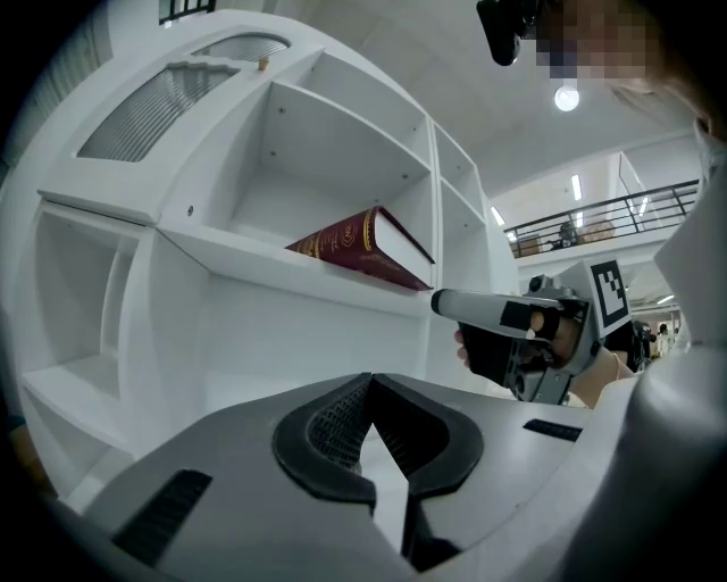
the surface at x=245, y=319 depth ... 13.0 in.
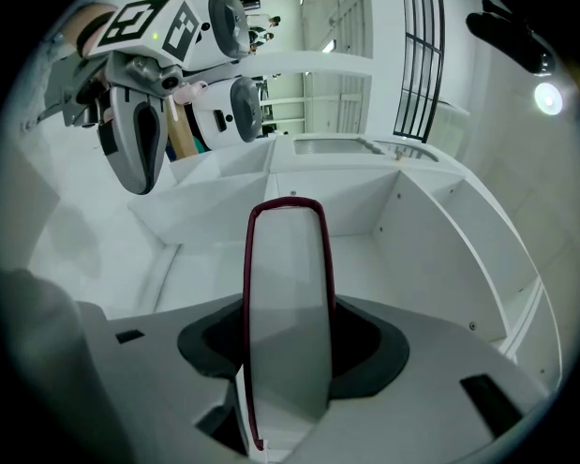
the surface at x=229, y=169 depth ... 21.0 in.
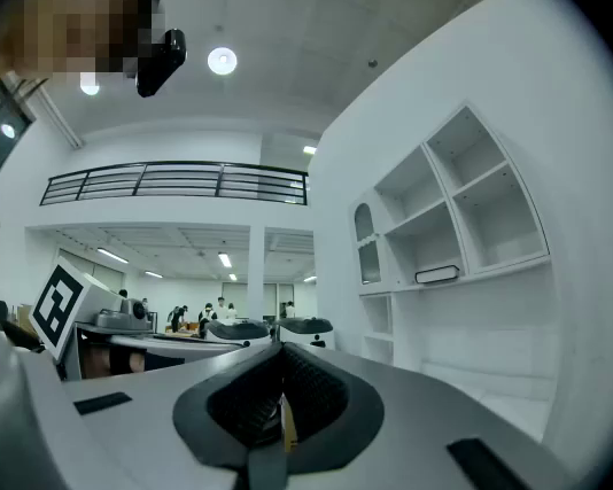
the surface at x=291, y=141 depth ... 140.9 in.
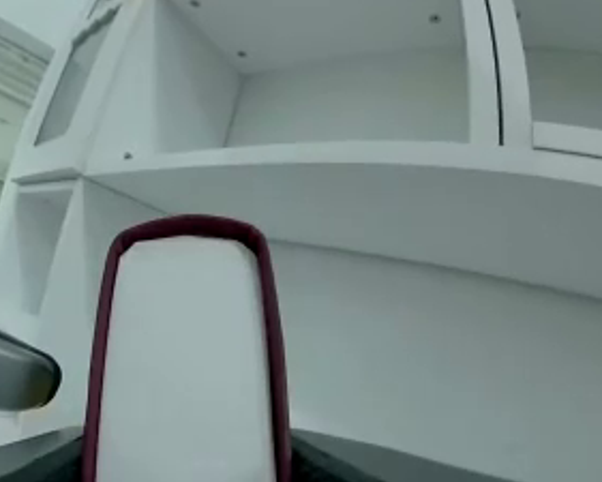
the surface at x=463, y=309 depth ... 14.2 in.
